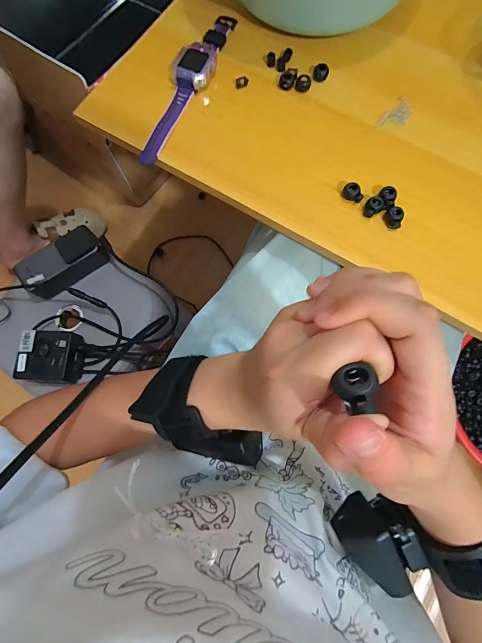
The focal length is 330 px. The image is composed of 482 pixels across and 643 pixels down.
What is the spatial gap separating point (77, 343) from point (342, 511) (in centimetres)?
43.0

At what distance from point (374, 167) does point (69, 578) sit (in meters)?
0.413

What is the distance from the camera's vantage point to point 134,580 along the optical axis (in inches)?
5.45

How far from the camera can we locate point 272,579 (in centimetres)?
17.6

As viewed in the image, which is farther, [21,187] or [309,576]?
[21,187]

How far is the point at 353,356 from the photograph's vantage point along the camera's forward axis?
127mm

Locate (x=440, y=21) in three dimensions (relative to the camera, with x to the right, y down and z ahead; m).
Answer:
(0.237, -0.357, 0.389)

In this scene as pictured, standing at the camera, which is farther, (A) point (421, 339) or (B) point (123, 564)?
(B) point (123, 564)

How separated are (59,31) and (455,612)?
1.194 meters

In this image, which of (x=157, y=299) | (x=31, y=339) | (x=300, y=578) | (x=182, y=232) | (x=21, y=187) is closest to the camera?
(x=300, y=578)

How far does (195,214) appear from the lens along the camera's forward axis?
910 millimetres

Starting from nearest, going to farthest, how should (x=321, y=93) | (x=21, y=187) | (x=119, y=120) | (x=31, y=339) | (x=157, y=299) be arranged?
(x=321, y=93) < (x=119, y=120) < (x=31, y=339) < (x=157, y=299) < (x=21, y=187)

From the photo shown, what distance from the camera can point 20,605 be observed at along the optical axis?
12.0 centimetres

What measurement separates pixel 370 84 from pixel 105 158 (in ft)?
2.097

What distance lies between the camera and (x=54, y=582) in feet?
0.428

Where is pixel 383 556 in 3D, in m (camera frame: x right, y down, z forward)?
(0.087, 0.143, 0.198)

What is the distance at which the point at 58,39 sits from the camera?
30.91 inches

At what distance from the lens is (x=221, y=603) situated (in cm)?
14.3

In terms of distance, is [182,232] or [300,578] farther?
[182,232]

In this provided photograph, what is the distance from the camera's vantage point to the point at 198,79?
1.248 ft

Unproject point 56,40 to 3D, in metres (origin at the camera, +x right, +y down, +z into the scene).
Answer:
(-0.441, -0.670, 0.780)

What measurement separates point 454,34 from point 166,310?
52.3cm

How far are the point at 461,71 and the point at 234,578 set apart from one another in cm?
53.7
